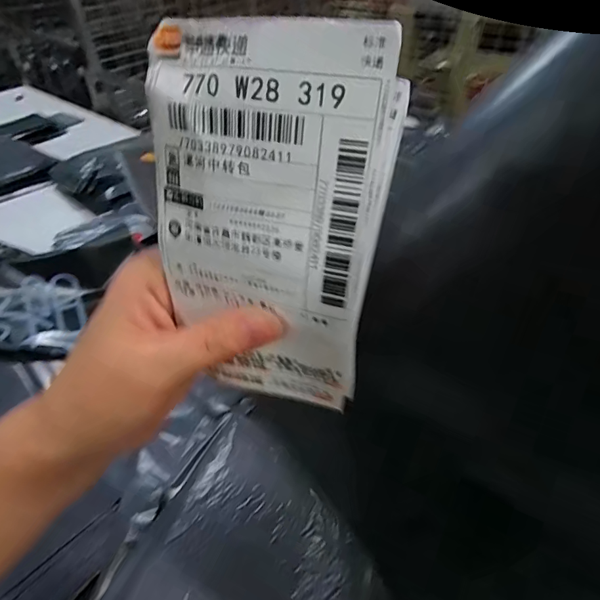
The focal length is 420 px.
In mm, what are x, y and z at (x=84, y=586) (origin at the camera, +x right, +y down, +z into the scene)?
(-293, 389, 574)

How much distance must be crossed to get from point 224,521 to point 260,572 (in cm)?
7.2

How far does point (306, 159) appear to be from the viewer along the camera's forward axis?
0.126 meters

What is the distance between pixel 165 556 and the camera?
497 mm

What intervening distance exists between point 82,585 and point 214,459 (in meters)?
0.243

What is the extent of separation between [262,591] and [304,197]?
1.590 feet

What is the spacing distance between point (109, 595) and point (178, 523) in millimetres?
99

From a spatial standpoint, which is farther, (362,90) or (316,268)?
(316,268)

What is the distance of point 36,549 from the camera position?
61.0 cm

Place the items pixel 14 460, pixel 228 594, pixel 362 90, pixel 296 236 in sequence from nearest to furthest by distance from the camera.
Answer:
pixel 362 90 → pixel 296 236 → pixel 14 460 → pixel 228 594

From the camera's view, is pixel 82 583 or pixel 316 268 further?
pixel 82 583

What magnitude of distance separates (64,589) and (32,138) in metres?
1.733

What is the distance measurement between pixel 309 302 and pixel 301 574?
0.443 metres

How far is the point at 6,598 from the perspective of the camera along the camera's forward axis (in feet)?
1.880

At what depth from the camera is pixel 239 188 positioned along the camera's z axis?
0.438 ft

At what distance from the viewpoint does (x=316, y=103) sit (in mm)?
119

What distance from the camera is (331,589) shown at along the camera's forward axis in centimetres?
44.9

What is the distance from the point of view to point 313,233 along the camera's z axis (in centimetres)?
13.3

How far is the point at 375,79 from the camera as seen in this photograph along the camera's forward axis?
4.46 inches

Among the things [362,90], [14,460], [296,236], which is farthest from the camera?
[14,460]

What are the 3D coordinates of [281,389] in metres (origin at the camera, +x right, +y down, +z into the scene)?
(-0.008, 0.039, 0.185)

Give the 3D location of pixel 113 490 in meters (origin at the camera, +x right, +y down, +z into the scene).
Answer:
(-0.292, 0.297, 0.662)

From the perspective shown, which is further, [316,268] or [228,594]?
[228,594]
